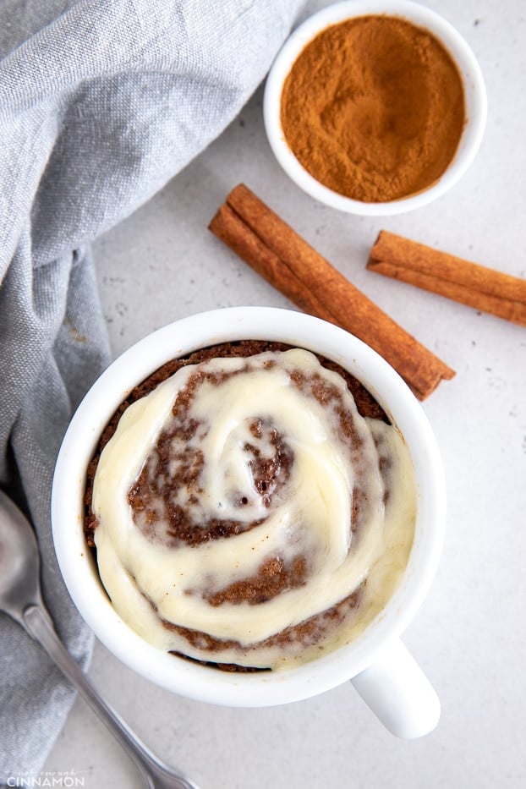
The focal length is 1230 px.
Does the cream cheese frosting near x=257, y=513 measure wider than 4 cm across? Yep.
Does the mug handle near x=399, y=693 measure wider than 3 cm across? Nope.
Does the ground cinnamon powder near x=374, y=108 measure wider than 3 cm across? Yep.
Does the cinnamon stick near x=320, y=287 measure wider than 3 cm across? Nope.
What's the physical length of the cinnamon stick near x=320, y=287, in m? Looks like 0.077 m.
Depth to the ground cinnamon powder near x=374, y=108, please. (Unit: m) Around 0.337 m.
